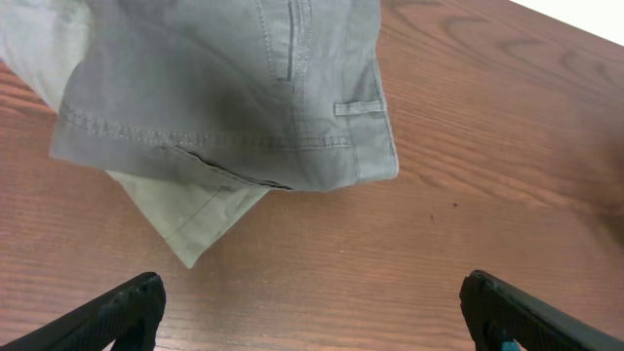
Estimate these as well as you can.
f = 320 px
how far ahead along the gripper direction is the folded grey-green trousers at (x=224, y=88)
Roughly is fine.

Close to 137mm.

Is the folded grey-green trousers at (x=224, y=88) right of the gripper or left of it?

I'm going with left.

What is the up/down distance the TCP must travel in the tool frame to align with the folded grey-green trousers at (x=224, y=88)? Roughly is fine.

Roughly 33mm up.

